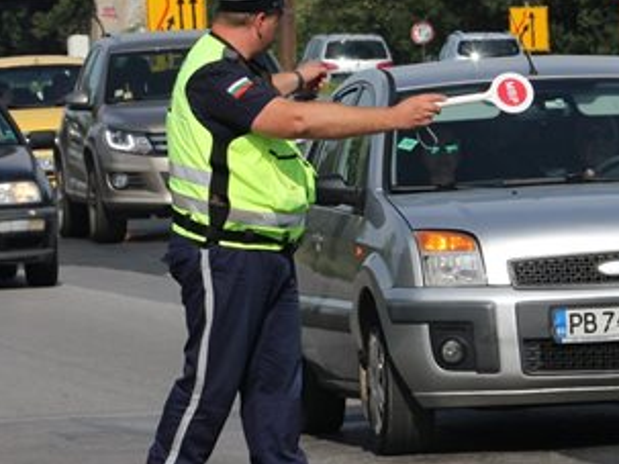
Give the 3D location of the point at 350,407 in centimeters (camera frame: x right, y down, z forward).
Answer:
(19, 81, 1479)

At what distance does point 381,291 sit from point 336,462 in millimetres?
674

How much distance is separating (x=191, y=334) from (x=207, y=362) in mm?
173

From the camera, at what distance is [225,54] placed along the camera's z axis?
961 centimetres

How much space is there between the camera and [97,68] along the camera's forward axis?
100 ft

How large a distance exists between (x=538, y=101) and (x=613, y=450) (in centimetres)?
172

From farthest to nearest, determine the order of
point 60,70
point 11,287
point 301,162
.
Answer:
1. point 60,70
2. point 11,287
3. point 301,162

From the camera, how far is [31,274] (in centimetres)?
2386

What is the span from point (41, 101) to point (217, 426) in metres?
26.0

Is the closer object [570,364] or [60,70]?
[570,364]

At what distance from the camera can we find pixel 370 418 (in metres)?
12.4

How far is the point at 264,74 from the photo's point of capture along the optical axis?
9657 millimetres

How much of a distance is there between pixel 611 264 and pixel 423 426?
3.11 feet

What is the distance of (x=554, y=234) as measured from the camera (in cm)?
1195

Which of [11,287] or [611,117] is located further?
[11,287]

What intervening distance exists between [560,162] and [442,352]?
52.1 inches

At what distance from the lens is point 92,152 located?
30.1 meters

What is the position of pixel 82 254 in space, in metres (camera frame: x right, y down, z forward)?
(-2.01, 0.20, 28.63)

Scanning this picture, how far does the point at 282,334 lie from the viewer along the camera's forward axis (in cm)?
969

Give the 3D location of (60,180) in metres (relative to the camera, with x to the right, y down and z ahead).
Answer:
(-2.48, -0.51, 32.25)

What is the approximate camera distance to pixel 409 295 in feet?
39.5

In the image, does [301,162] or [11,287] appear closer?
[301,162]

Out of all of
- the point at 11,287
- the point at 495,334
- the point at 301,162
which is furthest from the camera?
the point at 11,287
